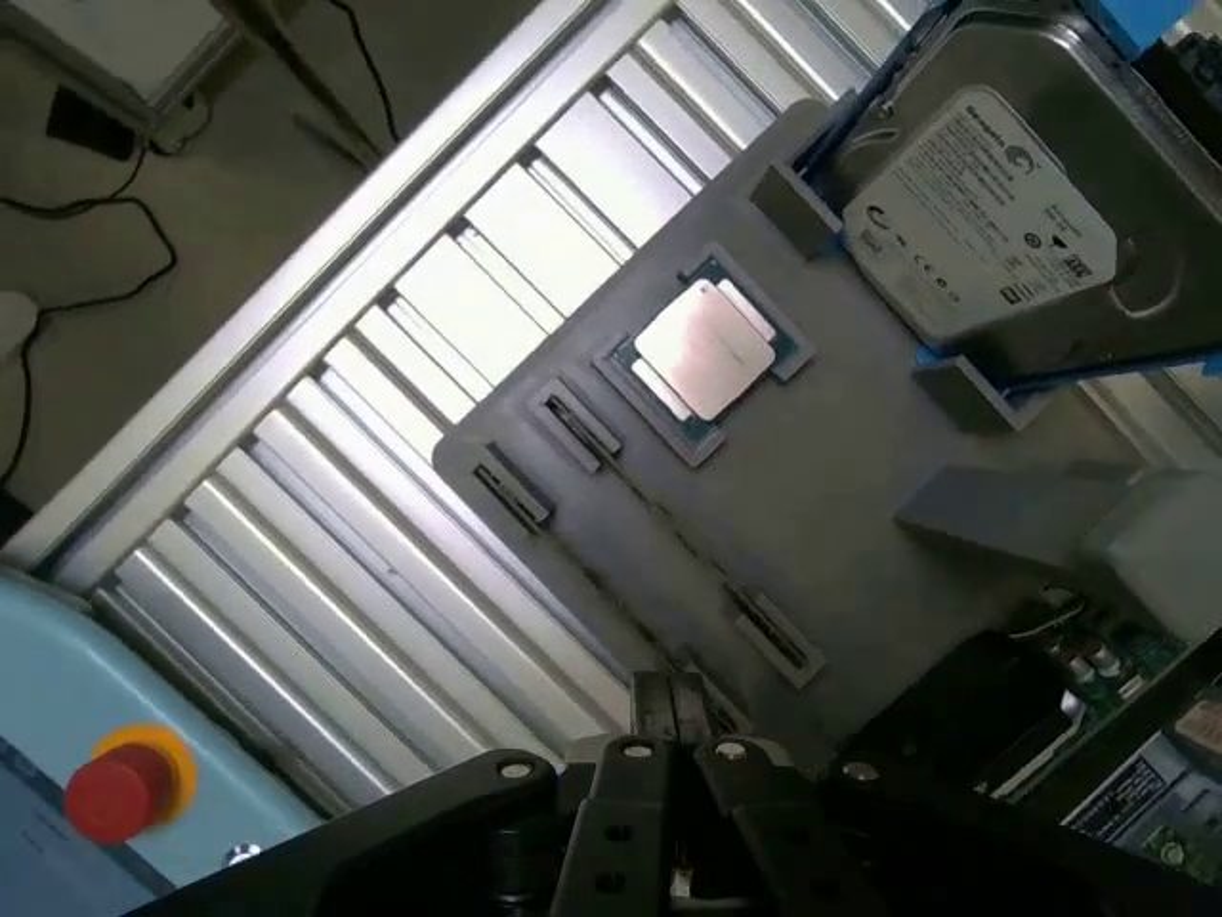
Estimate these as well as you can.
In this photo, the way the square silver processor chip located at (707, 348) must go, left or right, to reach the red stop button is left.
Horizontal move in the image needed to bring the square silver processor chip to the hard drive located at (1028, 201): right.
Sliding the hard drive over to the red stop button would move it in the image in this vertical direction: down.
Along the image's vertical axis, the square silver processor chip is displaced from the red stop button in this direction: up.
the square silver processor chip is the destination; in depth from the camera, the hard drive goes farther
